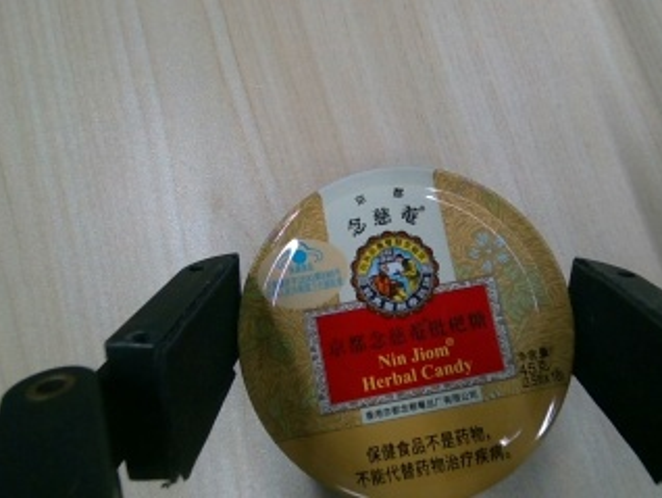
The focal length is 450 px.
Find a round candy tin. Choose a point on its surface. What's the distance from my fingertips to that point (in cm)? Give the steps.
Where the fingertips would meet: at (393, 274), depth ~ 11.2 cm
Round candy tin: at (404, 328), depth ~ 8.0 cm
Forward = object depth - fingertip depth = 8.0 - 11.2 = -3.2 cm
Right of the fingertips ~ 0.0 cm
Down from the fingertips ~ 0.8 cm
Distance = sqrt(forward**2 + right**2 + down**2) = sqrt((-3.2)**2 + 0.0**2 + 0.8**2) = 3.3 cm
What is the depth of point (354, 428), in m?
0.078
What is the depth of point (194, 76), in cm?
13.0
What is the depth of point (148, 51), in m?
0.132
